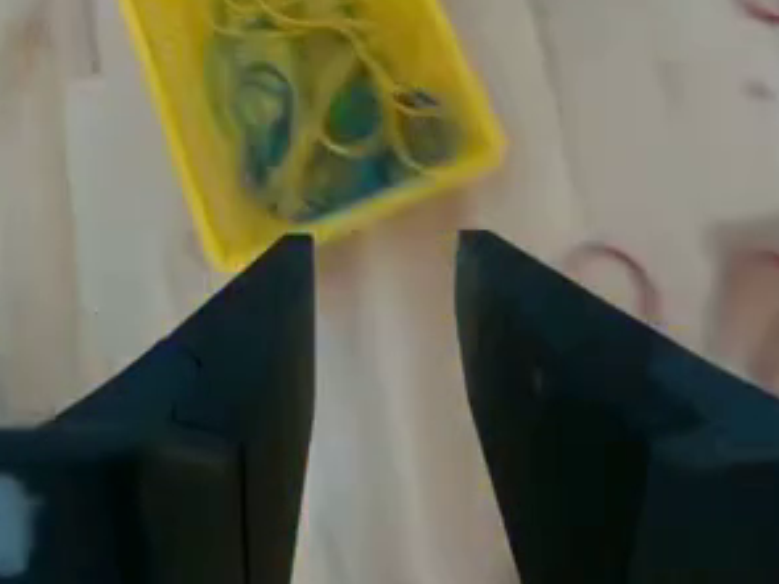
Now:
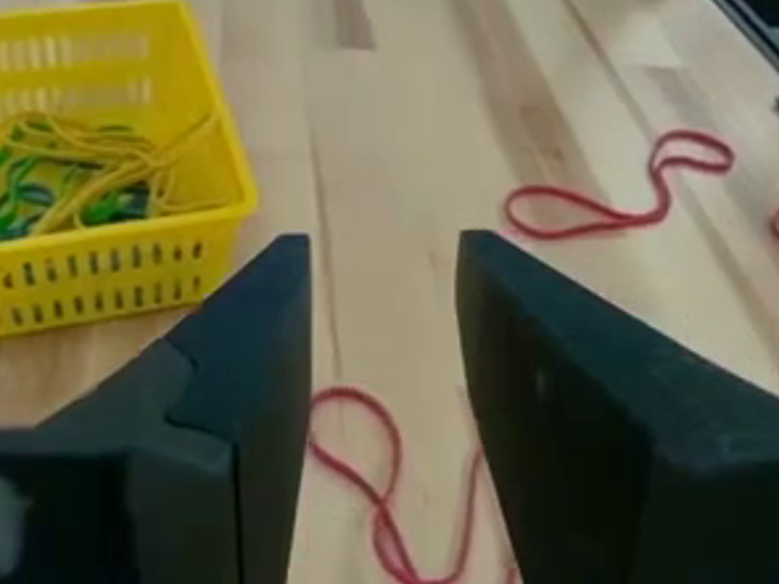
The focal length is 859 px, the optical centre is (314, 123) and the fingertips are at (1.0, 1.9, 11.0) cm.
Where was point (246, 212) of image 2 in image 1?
[493, 164]
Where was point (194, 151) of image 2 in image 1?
[398, 4]
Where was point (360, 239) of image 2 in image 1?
[589, 66]
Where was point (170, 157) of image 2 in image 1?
[379, 16]
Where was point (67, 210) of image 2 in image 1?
[312, 127]
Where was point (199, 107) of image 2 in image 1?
out of view
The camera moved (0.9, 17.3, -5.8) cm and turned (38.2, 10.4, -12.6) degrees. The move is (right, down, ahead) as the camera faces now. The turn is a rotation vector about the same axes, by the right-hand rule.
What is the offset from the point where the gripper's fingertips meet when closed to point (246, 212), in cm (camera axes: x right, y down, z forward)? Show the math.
In image 1: (493, 164)
Lens distortion: small
With the camera's turn undone = (493, 164) rotated by (-38.2, -10.4, 12.6) degrees = (266, 891)
Disparity in y = 891 - 212 = 679 px
Pixels from centre = 891 - 123 = 768 px
Depth = (focal length * move down - pixels from centre * move ahead) / disparity = (859 * 17.3 - 768 * (-5.8)) / 679 = (14860.7 - (-4454.4)) / 679 = 19315.1 / 679 = 28.4 cm
Right of the camera = (x - centre x) * depth / focal length = (246 - 314) * 28.4 / 859 = -2.2 cm
Down from the camera = (y - centre y) * depth / focal length = (212 - 123) * 28.4 / 859 = 2.9 cm
Offset = (right, down, depth) - fingertips = (-2.2, 2.9, 28.4) - (1.0, 1.9, 11.0) = (-3.2, 1.0, 17.4) cm
Would the fingertips close on that exact spot? no
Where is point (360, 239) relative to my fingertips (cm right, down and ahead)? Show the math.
In image 1: (589, 66)
Lens distortion: small
With the camera's turn undone = (589, 66) rotated by (-38.2, -10.4, 12.6) degrees = (396, 757)
Disparity in y = 757 - 239 = 518 px
Pixels from centre = 757 - 123 = 634 px
Depth = (focal length * move down - pixels from centre * move ahead) / disparity = (859 * 17.3 - 634 * (-5.8)) / 518 = (14860.7 - (-3677.2)) / 518 = 18537.9 / 518 = 35.8 cm
Right of the camera = (x - centre x) * depth / focal length = (360 - 314) * 35.8 / 859 = 1.9 cm
Down from the camera = (y - centre y) * depth / focal length = (239 - 123) * 35.8 / 859 = 4.8 cm
Offset = (right, down, depth) - fingertips = (1.9, 4.8, 35.8) - (1.0, 1.9, 11.0) = (0.9, 2.9, 24.8) cm
Would the fingertips close on that exact spot? no
